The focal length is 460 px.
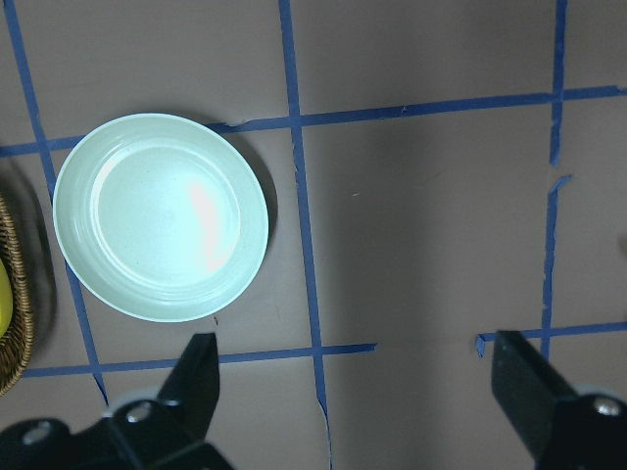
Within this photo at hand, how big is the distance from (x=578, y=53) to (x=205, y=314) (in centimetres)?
41.6

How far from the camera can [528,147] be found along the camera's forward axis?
0.423 metres

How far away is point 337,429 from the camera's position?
506mm

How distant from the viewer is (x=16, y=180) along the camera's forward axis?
43.3cm

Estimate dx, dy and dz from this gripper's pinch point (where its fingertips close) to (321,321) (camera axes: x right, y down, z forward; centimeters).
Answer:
(-1.1, 5.2, 31.2)

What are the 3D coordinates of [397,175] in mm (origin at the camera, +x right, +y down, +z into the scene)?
(71, -54, 430)

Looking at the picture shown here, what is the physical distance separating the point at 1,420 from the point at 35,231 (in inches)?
9.08

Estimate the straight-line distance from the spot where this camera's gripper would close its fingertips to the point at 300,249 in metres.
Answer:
0.293

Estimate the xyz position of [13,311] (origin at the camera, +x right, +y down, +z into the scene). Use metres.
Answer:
(-0.306, 0.078, 0.453)

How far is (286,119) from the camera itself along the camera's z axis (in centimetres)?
41.7

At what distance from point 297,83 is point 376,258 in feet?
0.595

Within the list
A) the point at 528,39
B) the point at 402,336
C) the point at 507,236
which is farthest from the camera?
the point at 402,336

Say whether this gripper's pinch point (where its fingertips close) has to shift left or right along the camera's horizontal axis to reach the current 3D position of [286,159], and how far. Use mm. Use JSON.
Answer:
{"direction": "left", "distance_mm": 44}

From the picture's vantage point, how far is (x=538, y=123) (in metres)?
0.418

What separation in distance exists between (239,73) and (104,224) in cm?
19.1

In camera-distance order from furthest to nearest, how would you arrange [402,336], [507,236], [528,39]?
[402,336] > [507,236] > [528,39]

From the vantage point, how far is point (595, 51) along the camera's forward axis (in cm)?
40.2

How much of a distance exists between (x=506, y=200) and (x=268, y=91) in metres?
0.245

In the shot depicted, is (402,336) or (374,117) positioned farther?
(402,336)

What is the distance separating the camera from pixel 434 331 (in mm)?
474

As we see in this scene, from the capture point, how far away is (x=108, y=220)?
1.428 feet

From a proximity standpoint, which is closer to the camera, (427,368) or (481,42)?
(481,42)

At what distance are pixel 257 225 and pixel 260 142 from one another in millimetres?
77

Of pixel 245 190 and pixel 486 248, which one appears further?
pixel 486 248

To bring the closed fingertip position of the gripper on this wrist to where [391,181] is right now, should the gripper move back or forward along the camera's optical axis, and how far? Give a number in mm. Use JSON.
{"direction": "forward", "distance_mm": 273}

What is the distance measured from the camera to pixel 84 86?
1.344ft

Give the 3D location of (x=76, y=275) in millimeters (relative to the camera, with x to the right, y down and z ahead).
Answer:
(-229, 40, 428)
